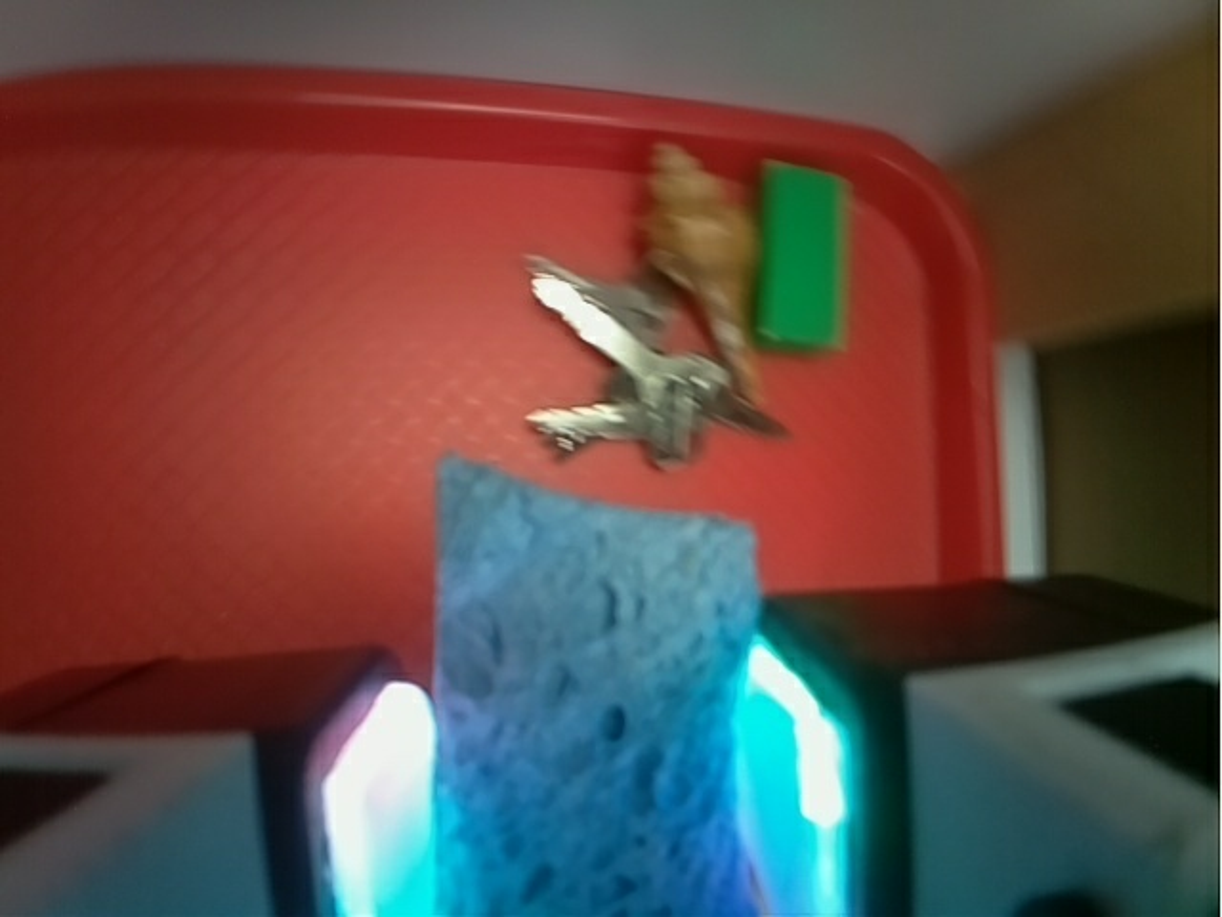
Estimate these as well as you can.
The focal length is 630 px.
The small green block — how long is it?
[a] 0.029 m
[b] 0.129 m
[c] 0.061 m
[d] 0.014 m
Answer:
[c]
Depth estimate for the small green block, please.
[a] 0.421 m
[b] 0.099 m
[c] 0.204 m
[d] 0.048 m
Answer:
[c]
